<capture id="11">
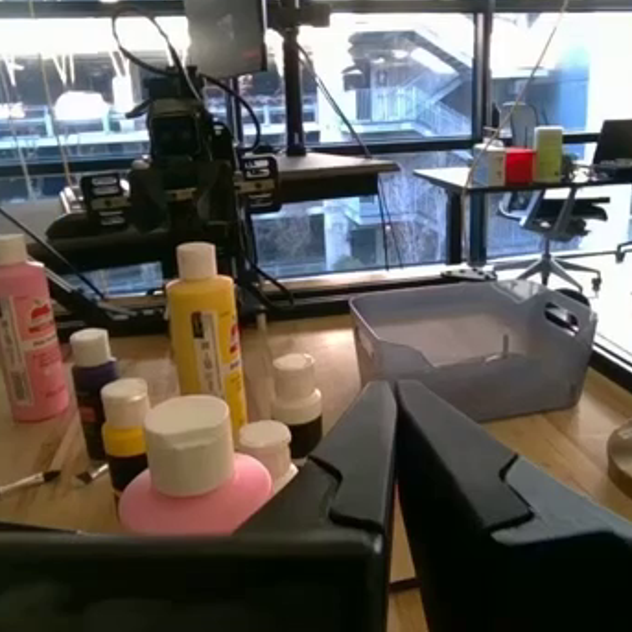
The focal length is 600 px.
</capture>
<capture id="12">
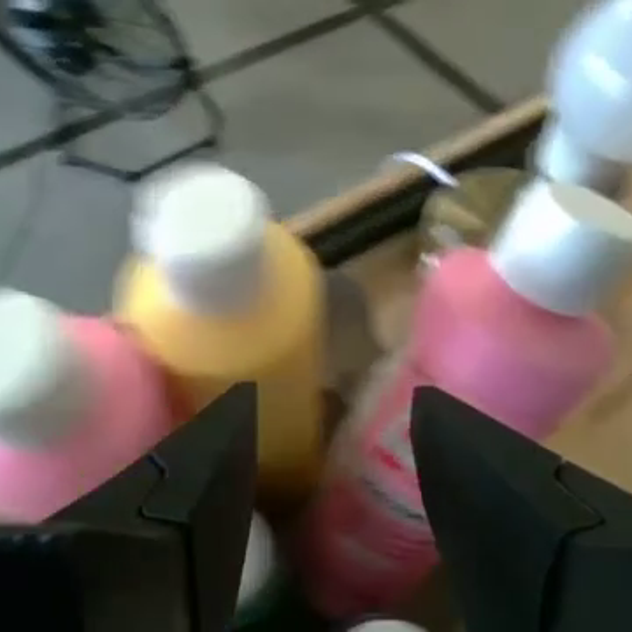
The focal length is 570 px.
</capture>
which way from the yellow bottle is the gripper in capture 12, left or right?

Right.

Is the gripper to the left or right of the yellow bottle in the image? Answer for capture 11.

Right.

